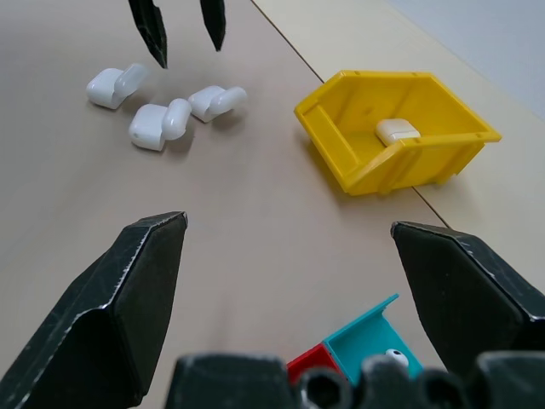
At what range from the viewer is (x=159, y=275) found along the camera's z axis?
0.248 ft

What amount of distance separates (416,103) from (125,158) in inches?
12.93

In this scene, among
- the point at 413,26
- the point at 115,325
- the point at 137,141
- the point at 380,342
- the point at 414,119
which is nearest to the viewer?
the point at 115,325

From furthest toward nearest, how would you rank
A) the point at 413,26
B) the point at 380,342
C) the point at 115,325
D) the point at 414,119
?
the point at 413,26
the point at 414,119
the point at 380,342
the point at 115,325

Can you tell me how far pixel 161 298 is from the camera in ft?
0.25

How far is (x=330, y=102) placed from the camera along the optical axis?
35.2 centimetres

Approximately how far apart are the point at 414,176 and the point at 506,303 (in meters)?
0.30

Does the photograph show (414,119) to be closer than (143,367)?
No

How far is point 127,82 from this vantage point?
311 mm

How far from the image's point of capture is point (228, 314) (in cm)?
22.0

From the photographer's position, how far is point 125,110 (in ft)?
1.07

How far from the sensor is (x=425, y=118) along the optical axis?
391 millimetres

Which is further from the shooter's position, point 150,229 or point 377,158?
point 377,158

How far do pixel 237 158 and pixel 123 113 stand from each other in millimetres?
119

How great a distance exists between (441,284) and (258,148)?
0.905ft

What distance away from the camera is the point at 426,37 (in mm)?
655

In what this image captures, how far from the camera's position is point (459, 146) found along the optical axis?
0.33 meters

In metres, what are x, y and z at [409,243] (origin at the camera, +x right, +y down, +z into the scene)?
(0.039, 0.011, 0.092)

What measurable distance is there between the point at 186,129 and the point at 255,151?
71 millimetres

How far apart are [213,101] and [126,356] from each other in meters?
0.30

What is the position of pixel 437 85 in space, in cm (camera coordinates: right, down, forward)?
(19.2, -13.4, 37.8)

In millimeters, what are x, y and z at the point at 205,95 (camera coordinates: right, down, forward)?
(-63, -109, 338)

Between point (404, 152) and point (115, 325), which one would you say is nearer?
point (115, 325)
